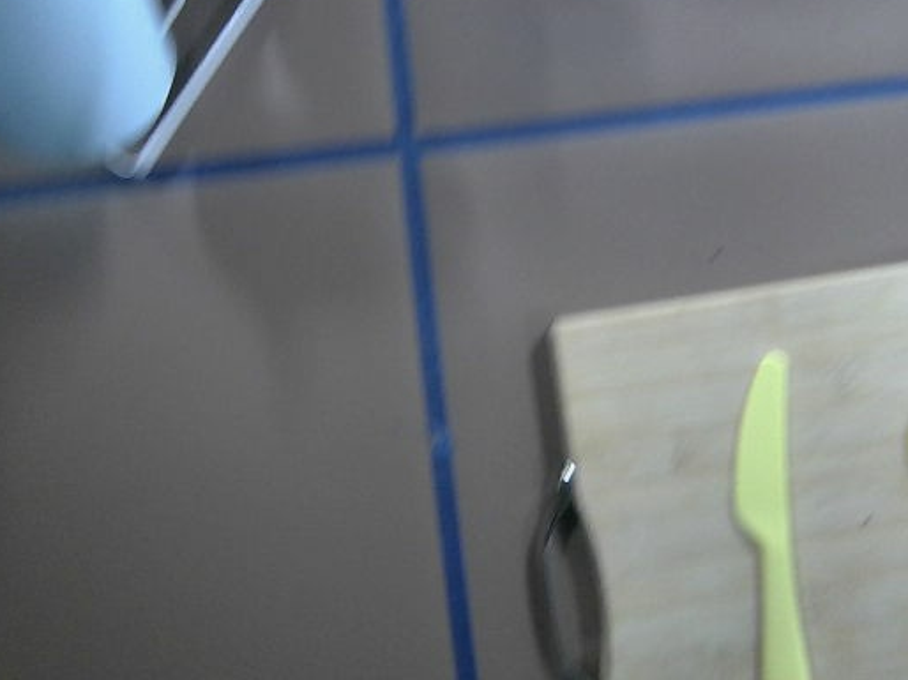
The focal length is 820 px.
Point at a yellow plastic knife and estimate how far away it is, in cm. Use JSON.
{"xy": [764, 507], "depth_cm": 36.6}
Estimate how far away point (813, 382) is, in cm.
36.9
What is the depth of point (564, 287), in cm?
38.3
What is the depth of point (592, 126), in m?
0.387
